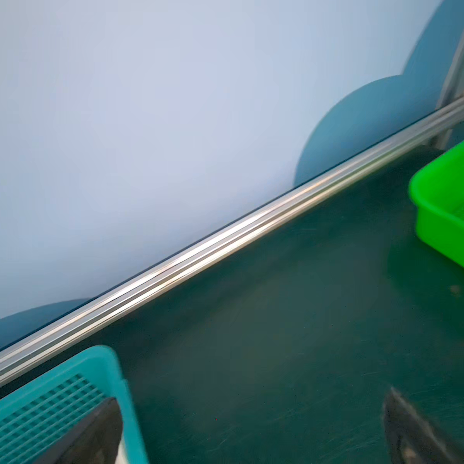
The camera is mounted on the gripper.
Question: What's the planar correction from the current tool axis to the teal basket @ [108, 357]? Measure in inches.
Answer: You'd move 6.4 in to the left and 6.4 in down.

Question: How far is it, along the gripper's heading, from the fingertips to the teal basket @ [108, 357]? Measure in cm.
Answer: Close to 15.3 cm.

